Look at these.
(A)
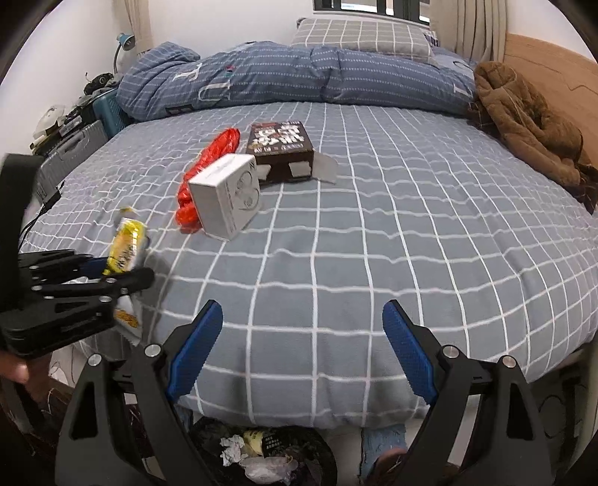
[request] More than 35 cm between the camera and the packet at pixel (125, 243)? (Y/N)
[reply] N
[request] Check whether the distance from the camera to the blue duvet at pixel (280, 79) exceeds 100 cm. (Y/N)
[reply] N
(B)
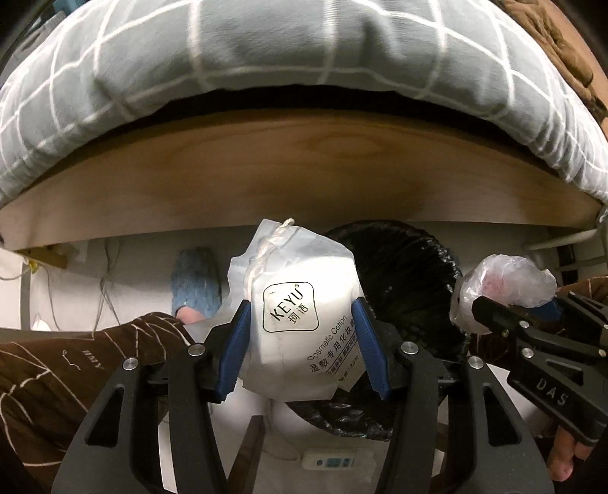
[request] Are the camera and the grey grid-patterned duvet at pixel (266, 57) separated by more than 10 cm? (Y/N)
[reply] N
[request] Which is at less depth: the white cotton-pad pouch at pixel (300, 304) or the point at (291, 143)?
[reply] The white cotton-pad pouch at pixel (300, 304) is closest.
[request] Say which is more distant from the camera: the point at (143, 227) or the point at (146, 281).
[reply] It would be the point at (146, 281).
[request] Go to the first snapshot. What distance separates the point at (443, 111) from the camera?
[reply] Looks like 69.7 cm.
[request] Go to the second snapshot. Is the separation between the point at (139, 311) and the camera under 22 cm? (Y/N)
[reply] N
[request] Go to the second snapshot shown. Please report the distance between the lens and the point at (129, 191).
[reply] 16.8 cm from the camera.
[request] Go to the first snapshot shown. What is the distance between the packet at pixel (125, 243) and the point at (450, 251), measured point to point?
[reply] Roughly 32.7 cm in a straight line.
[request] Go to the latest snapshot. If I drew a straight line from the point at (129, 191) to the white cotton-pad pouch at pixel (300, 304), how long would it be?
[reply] Somewhere around 18.9 cm.
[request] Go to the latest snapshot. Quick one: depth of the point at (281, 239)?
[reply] Its depth is about 13.9 cm.
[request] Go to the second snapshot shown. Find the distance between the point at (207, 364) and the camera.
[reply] It's about 6.9 cm away.
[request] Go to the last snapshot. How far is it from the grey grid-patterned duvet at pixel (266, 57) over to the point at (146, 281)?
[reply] Roughly 59.1 cm in a straight line.
